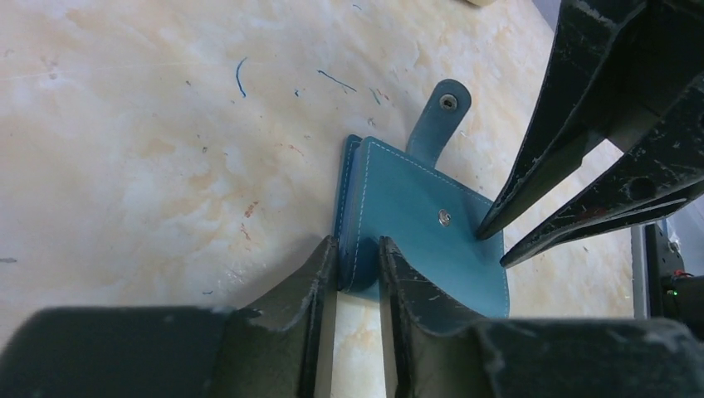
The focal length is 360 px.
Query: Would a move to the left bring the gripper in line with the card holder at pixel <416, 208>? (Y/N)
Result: N.
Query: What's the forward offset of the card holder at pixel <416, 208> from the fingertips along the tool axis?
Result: About 2.5 centimeters along the axis.
